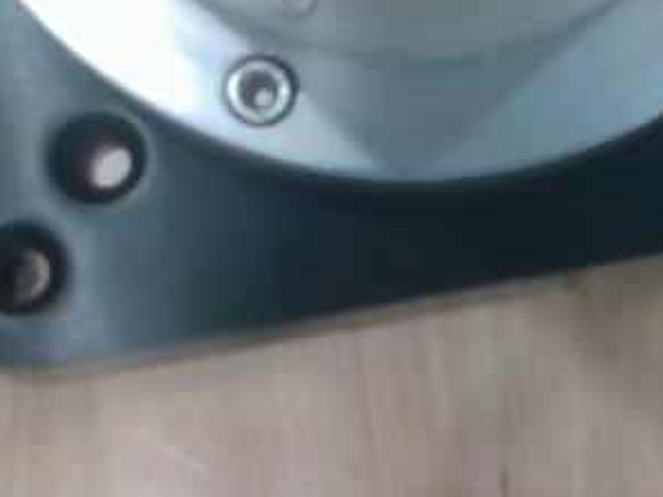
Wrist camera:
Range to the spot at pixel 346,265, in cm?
Estimated at 17.1 cm.

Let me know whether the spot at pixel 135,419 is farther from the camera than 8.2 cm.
Yes

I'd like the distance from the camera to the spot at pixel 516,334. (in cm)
Around 17.6 cm.

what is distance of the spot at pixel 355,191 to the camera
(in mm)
The camera is 163 mm from the spot at pixel 355,191.

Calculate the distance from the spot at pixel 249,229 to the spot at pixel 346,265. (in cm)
Estimated: 1.4 cm.

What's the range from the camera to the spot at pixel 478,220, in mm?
Approximately 159 mm.

